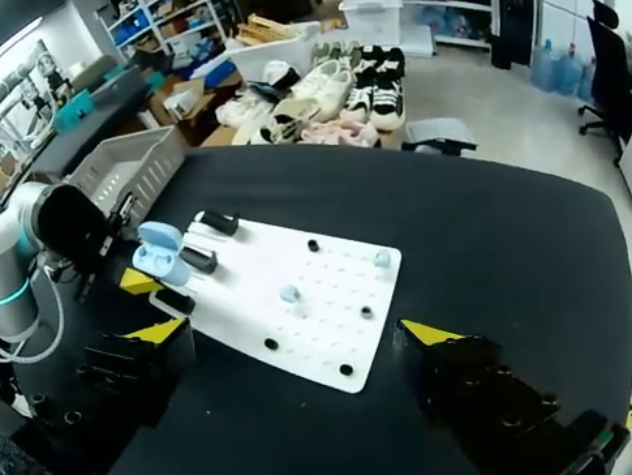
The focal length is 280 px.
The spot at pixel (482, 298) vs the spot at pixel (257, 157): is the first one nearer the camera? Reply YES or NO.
YES.

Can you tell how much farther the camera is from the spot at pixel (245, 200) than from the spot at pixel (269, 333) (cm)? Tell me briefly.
12.6 centimetres farther.

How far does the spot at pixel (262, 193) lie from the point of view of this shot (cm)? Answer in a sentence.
It's roughly 40.0 centimetres from the lens.

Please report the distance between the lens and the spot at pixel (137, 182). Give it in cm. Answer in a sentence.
The depth is 40.3 centimetres.

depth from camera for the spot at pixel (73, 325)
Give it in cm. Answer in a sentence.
The camera is 33.2 centimetres from the spot at pixel (73, 325).

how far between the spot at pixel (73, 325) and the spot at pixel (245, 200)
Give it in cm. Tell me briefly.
Straight line: 40.0 centimetres.

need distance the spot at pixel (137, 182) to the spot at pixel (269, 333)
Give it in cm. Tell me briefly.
Around 35.3 centimetres, point to point.

